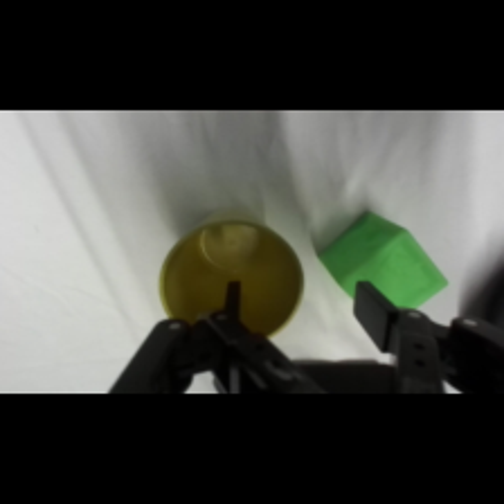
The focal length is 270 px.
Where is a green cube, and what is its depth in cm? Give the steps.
Position in the image: (383, 262)
Opposite edges: (347, 230), (417, 306)
Span in the image = √((417 - 347)² + (306 - 230)²) = 103 px
Physical span ≈ 7.3 cm
Distance from the camera = focal length × physical span / span in the image = 270 × 7.3 / 103 = 19.1 cm
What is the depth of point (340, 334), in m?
0.26
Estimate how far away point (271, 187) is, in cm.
20.8
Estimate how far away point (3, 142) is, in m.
0.19
